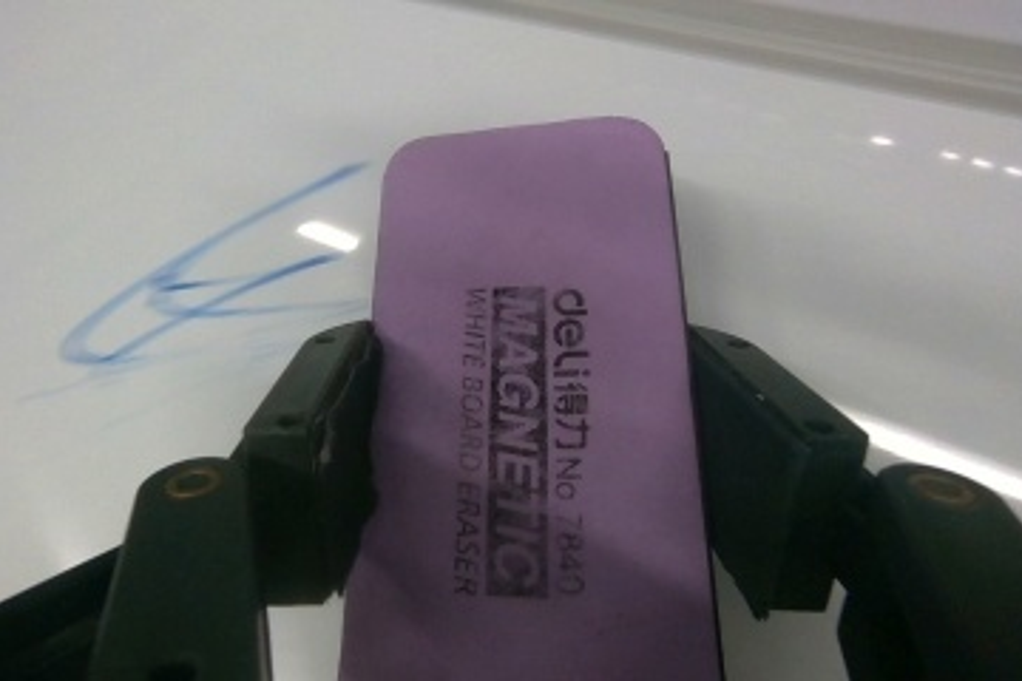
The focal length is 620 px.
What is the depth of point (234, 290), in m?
0.142
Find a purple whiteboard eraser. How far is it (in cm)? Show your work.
Pixel: (532, 574)
Edge pixels: (381, 400), (688, 400)
Apparent size = 688 − 381 = 307 px
Physical size ≈ 4.2 cm
Distance = focal length × physical size ÷ apparent size = 620 × 4.2 ÷ 307 = 8.5 cm
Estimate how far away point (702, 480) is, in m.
0.078
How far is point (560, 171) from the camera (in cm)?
9.3
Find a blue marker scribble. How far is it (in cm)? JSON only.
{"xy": [163, 285], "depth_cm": 14.6}
